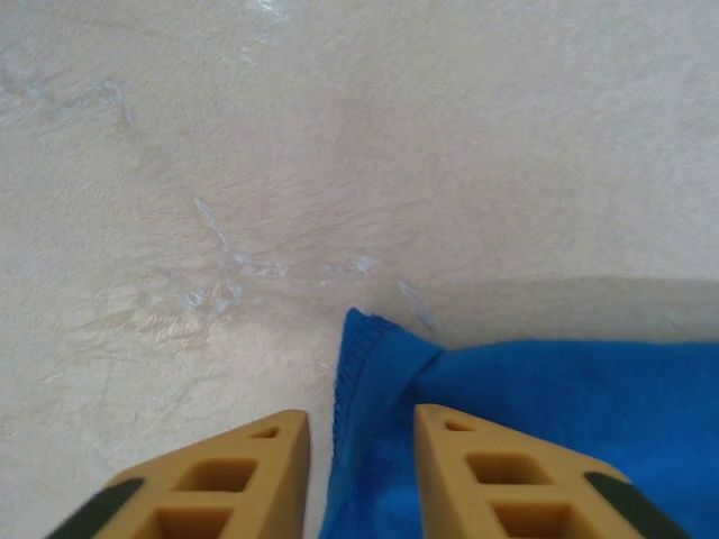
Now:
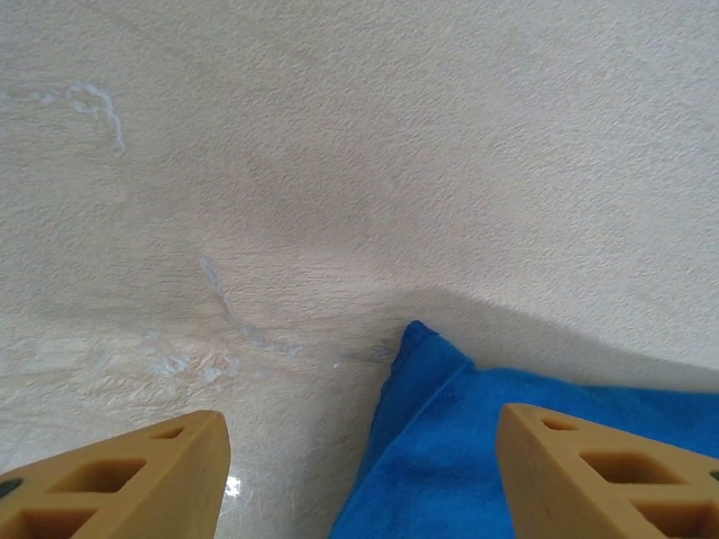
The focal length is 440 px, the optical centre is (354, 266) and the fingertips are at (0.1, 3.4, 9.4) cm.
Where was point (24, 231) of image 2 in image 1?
[87, 205]
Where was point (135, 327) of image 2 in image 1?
[162, 269]
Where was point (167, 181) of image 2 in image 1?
[163, 139]
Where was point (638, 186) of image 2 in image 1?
out of view
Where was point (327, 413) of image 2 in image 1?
[325, 336]
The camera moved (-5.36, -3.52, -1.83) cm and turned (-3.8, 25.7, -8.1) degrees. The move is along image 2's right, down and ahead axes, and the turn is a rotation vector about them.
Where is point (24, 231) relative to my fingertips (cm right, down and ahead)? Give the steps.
Same point in image 1: (87, 205)
Lens distortion: small
Corrected for the turn = (87, 205) rotated by (3.8, -25.7, 8.1) degrees = (-308, 52)
Parallax in x = -308 - 24 = -332 px
Pixels from centre = -308 - 354 = -662 px
Depth = (focal length · move right - pixels from centre · move ahead) / parallax = (440 · (-5.36) - (-662) · (-1.83)) / (-332) = (-2358.4 - 1211.46) / (-332) = -3569.86 / (-332) = 10.8 cm
Right of the camera ≈ -8.3 cm
Down from the camera ≈ -0.9 cm
Offset = (right, down, depth) - fingertips = (-8.3, -0.9, 10.8) - (0.1, 3.4, 9.4) = (-8.4, -4.3, 1.4) cm
Between the fingers? no
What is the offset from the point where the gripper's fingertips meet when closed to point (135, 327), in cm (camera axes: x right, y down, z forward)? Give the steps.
Same point in image 1: (162, 269)
Lens distortion: small
Corrected for the turn = (162, 269) rotated by (3.8, -25.7, 8.1) degrees = (-153, 178)
Parallax in x = -153 - 135 = -288 px
Pixels from centre = -153 - 354 = -507 px
Depth = (focal length · move right - pixels from centre · move ahead) / parallax = (440 · (-5.36) - (-507) · (-1.83)) / (-288) = (-2358.4 - 927.81) / (-288) = -3286.21 / (-288) = 11.4 cm
Right of the camera = (x - centre x) · depth / focal length = (135 - 354) · 11.4 / 440 = -5.7 cm
Down from the camera = (y - centre y) · depth / focal length = (327 - 266) · 11.4 / 440 = 1.6 cm
Offset = (right, down, depth) - fingertips = (-5.7, 1.6, 11.4) - (0.1, 3.4, 9.4) = (-5.8, -1.8, 2.0) cm
Between the fingers? no
